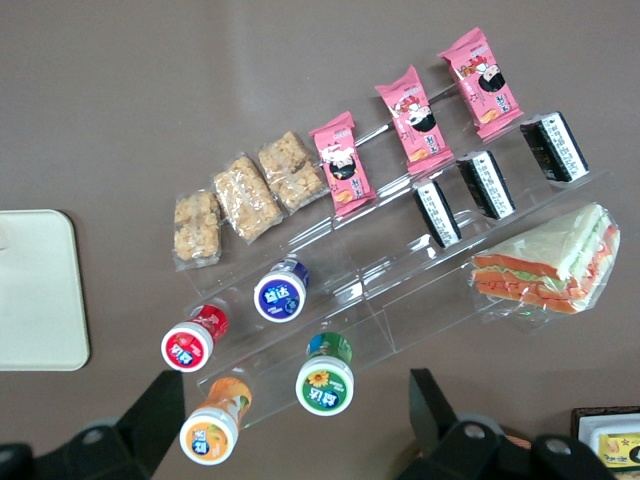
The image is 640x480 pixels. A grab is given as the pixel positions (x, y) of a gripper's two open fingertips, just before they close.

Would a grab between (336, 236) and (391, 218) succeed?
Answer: No

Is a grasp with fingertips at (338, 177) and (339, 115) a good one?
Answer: No

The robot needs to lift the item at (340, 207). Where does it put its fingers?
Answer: [[319, 176], [368, 160]]

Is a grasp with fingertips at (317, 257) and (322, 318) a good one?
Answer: No

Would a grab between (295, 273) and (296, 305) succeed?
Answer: No

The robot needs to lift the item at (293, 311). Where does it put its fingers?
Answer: [[256, 273], [311, 307]]

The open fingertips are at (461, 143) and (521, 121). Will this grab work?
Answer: No

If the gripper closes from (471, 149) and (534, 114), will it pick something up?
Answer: No

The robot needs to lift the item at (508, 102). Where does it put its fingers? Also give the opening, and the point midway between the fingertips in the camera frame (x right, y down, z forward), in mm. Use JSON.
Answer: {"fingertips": [[452, 112], [503, 71]], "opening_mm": 80, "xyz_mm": [199, -192, 497]}

